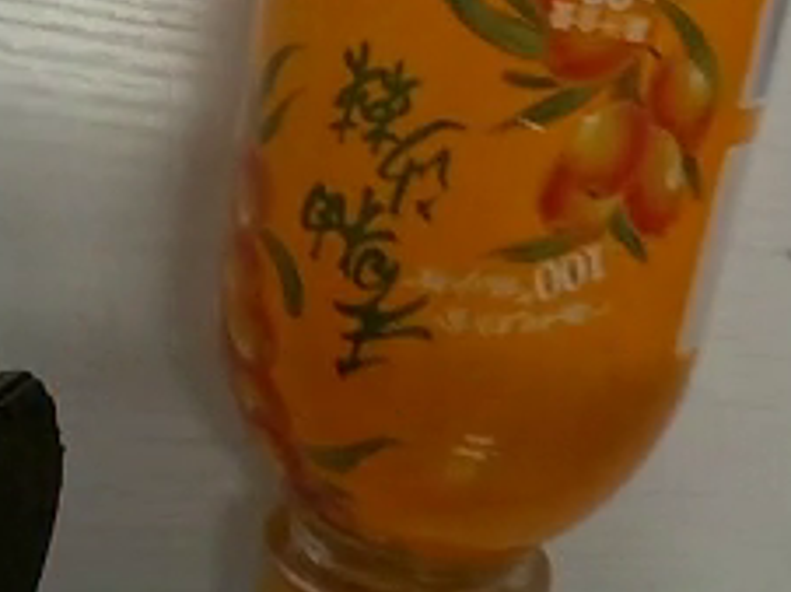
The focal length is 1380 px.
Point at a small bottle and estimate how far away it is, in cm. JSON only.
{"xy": [519, 15], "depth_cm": 14.0}
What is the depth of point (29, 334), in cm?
19.6
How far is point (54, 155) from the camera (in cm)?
19.5
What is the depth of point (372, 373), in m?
0.153
